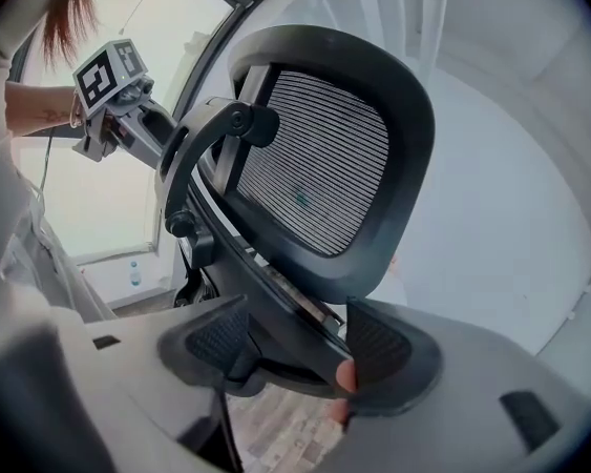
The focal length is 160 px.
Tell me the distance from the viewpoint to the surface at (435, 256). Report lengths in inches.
The surface at (435, 256) sits about 38.7 in away.
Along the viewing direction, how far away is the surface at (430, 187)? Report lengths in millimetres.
It's 921 mm away.
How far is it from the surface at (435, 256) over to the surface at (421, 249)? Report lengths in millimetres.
roughly 128 mm
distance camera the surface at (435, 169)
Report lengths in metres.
The camera is 0.880 m from the surface at (435, 169).
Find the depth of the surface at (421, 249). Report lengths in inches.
Roughly 40.5 in.
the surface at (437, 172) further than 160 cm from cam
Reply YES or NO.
NO
